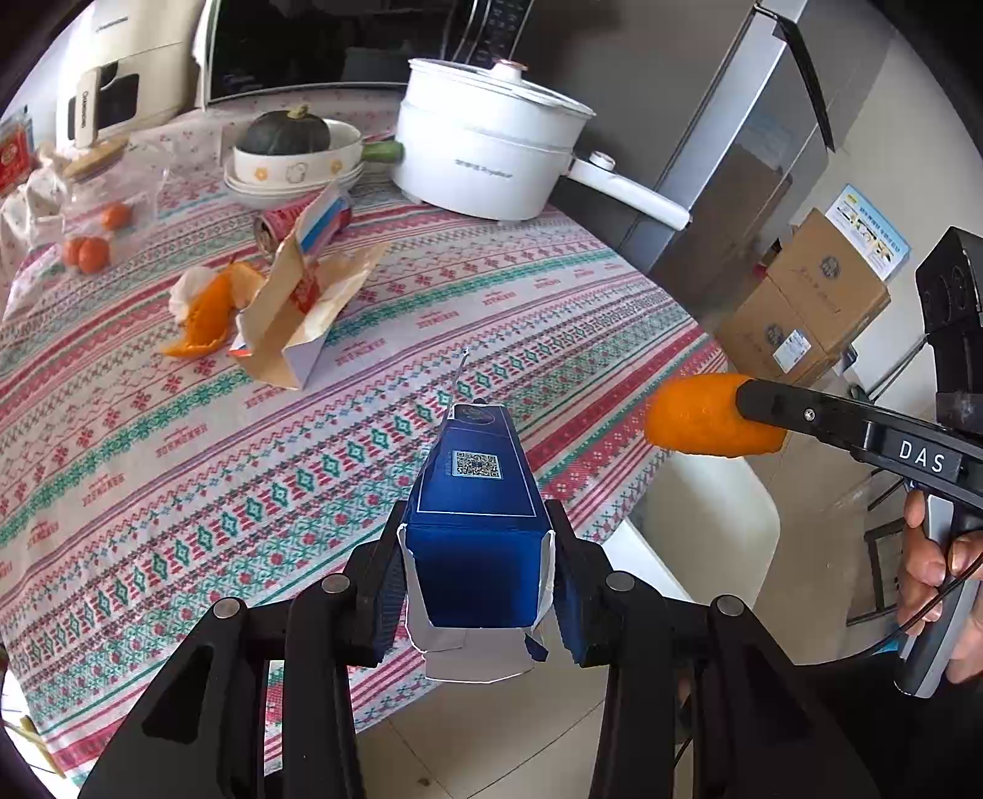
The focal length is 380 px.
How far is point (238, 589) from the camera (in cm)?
15.1
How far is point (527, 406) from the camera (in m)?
0.270
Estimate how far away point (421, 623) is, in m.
0.098
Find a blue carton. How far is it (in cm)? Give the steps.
Pixel: (476, 520)
Edges: (405, 516), (547, 514)
Apparent span = √((547 - 405)² + (516 - 514)²) = 142 px
Physical span ≈ 3.9 cm
Distance from the camera = focal length × physical span / apparent span = 380 × 3.9 / 142 = 10.4 cm
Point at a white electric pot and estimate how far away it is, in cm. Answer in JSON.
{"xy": [486, 139], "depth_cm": 31.2}
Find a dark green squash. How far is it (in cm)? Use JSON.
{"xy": [295, 131], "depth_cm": 26.0}
